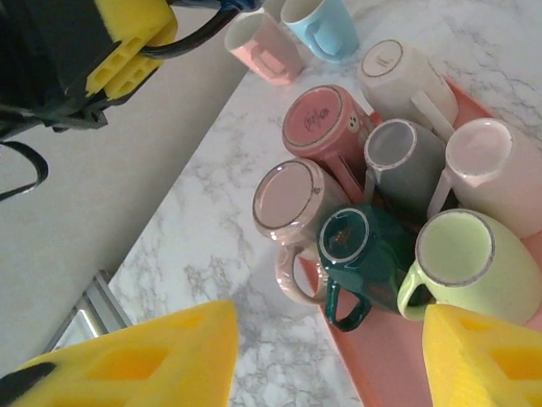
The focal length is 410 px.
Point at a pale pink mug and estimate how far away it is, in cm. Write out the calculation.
Location: (255, 40)
Edges: (247, 66), (281, 31)
Span in pixels = √((281 − 247)² + (66 − 31)²) = 49 px
True span ≈ 7.4 cm
Distance from the camera = focal length × true span ÷ span in pixels = 410 × 7.4 ÷ 49 = 61.9 cm
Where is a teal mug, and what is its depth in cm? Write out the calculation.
Location: (315, 14)
Edges: (303, 42), (343, 5)
Span in pixels = √((343 − 303)² + (42 − 5)²) = 54 px
True span ≈ 7.6 cm
Distance from the camera = focal length × true span ÷ span in pixels = 410 × 7.6 ÷ 54 = 57.7 cm
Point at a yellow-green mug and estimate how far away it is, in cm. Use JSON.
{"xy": [472, 264], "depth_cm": 27.7}
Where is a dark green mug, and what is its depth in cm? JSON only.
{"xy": [366, 246], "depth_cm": 31.9}
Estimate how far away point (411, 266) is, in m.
0.31
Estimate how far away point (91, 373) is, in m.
0.06
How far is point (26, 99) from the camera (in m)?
0.21
